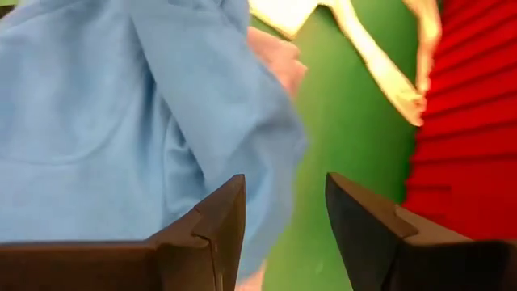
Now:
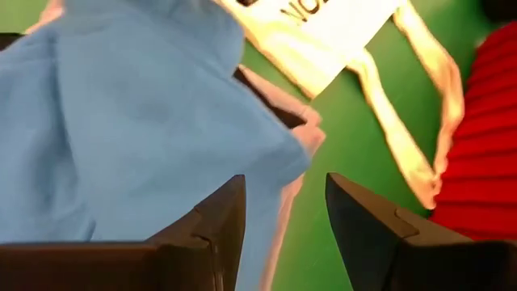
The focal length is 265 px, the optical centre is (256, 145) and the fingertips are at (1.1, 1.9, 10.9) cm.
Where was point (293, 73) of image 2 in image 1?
[265, 15]
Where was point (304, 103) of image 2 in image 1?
[283, 42]
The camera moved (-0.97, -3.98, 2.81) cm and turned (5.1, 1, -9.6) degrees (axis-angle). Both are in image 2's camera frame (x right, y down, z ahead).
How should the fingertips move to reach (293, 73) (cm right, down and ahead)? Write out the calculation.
Match in image 1: (265, 15)
Lens distortion: small
With the camera's turn undone = (265, 15) rotated by (-5.1, -1, 9.6) degrees = (279, 46)
Shift in y = 46 − 73 = -27 px
Pixels from centre = 46 − 145 = -99 px
Depth = (focal length × move down − pixels from centre × move ahead) ÷ shift = (265 × (-3.98) − (-99) × 2.81) ÷ (-27) = (-1054.7 − (-278.19)) ÷ (-27) = -776.51 ÷ (-27) = 28.8 cm
Right of the camera = (x − centre x) × depth ÷ focal length = (293 − 256) × 28.8 ÷ 265 = 4.0 cm
Down from the camera = (y − centre y) × depth ÷ focal length = (73 − 145) × 28.8 ÷ 265 = -7.8 cm
From the fingertips = (right, down, depth) − fingertips = (4.0, -7.8, 28.8) − (1.1, 1.9, 10.9) = (2.9, -9.7, 17.9) cm
Would closing now pinch that exact spot? no
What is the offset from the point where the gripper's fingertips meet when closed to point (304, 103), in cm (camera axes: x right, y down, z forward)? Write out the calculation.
Match in image 1: (283, 42)
Lens distortion: small
With the camera's turn undone = (283, 42) rotated by (-5.1, -1, 9.6) degrees = (292, 74)
Shift in y = 74 − 103 = -29 px
Pixels from centre = 74 − 145 = -71 px
Depth = (focal length × move down − pixels from centre × move ahead) ÷ shift = (265 × (-3.98) − (-71) × 2.81) ÷ (-29) = (-1054.7 − (-199.51)) ÷ (-29) = -855.19 ÷ (-29) = 29.5 cm
Right of the camera = (x − centre x) × depth ÷ focal length = (304 − 256) × 29.5 ÷ 265 = 5.3 cm
Down from the camera = (y − centre y) × depth ÷ focal length = (103 − 145) × 29.5 ÷ 265 = -4.7 cm
From the fingertips = (right, down, depth) − fingertips = (5.3, -4.7, 29.5) − (1.1, 1.9, 10.9) = (4.2, -6.6, 18.6) cm
Would closing now pinch that exact spot? no
